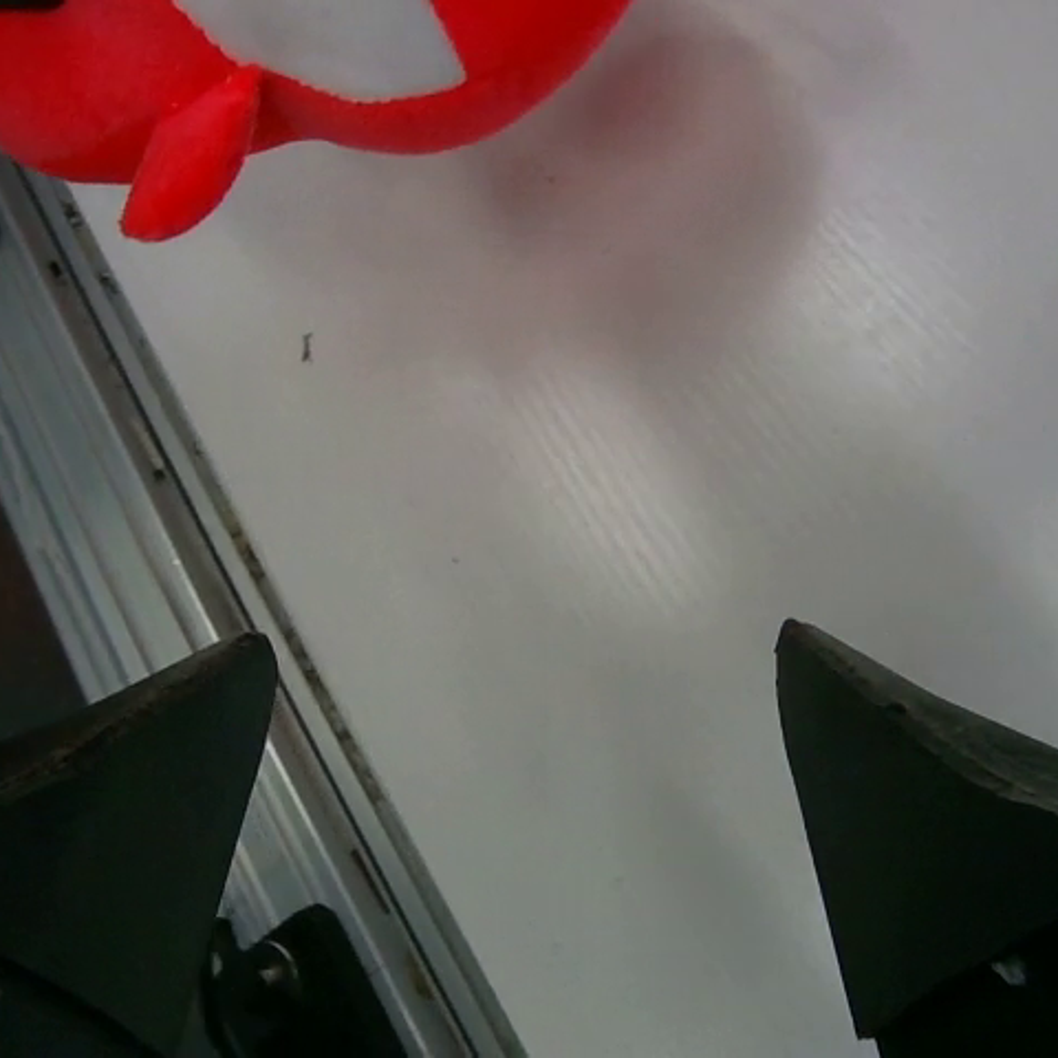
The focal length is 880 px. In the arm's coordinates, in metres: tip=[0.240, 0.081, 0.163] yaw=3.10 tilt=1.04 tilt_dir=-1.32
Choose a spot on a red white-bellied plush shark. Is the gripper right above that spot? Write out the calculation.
Red white-bellied plush shark: pixel (144, 93)
Where the gripper would land: (731, 633)
Gap right in the image ≈ -0.101 m
Gap up in the image ≈ 0.131 m
Image right, in the arm's axes = (cos(yaw), sin(yaw)) = (cos(3.10), sin(3.10)) = (-0.999, 0.042)
Image up, in the arm's axes = (-sin(yaw), cos(yaw)) = (-0.042, -0.999)
Move = gap right · image right + gap up · image up = -0.101 · (-0.999, 0.042) + 0.131 · (-0.042, -0.999) = (0.095, -0.135) m
Target = tip + move = (0.240, 0.081) + (0.095, -0.135) = (0.335, -0.054) m
Distance to move = √(0.095² + (-0.135)²) = 0.165 m
Lined up (within 0.02 m)? 0.165 ≥ 0.02, so no
